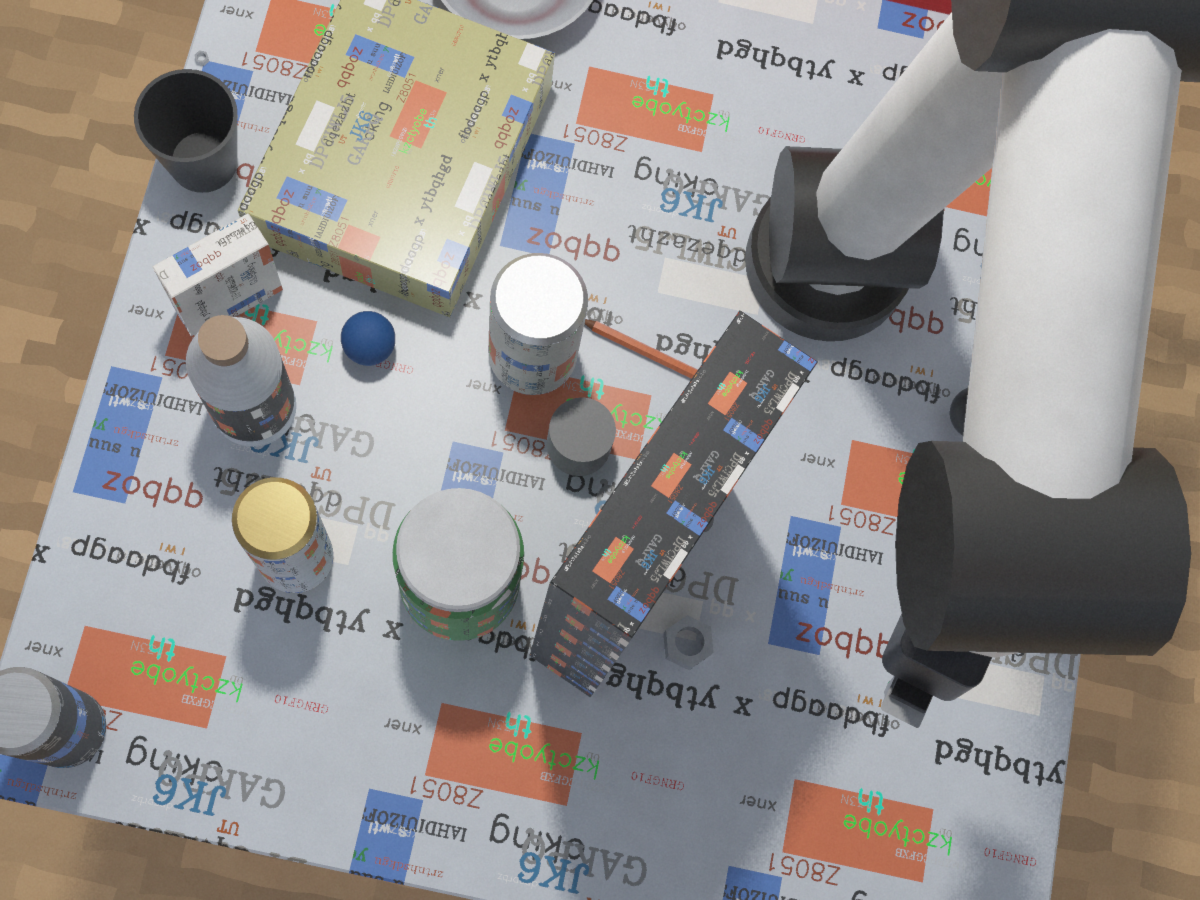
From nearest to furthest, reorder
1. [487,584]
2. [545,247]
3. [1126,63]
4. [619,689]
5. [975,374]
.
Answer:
1. [1126,63]
2. [975,374]
3. [487,584]
4. [619,689]
5. [545,247]

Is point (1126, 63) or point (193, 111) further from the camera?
point (193, 111)

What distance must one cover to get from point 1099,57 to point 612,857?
65.2 cm

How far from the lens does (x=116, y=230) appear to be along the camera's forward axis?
6.709 ft

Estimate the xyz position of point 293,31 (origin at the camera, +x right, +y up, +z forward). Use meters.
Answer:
(-0.238, 0.325, 1.223)

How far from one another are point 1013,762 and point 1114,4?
2.092ft

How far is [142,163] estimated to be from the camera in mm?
2071

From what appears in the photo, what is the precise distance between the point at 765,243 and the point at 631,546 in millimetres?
408

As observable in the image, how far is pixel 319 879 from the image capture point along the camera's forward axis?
1859 millimetres

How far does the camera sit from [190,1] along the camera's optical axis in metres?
2.14

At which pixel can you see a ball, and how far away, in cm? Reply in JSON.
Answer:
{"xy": [368, 338], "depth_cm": 112.4}

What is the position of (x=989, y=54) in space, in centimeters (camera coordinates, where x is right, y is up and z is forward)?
(16.2, 16.5, 65.6)

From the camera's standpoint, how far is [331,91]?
1.15m

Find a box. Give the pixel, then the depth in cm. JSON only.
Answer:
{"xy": [220, 274], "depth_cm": 107.9}

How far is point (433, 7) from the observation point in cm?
117.8

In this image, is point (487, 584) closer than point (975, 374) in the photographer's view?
No

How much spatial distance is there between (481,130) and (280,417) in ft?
0.84

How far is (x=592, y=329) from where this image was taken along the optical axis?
3.851 feet

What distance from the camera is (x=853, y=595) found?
114.3cm
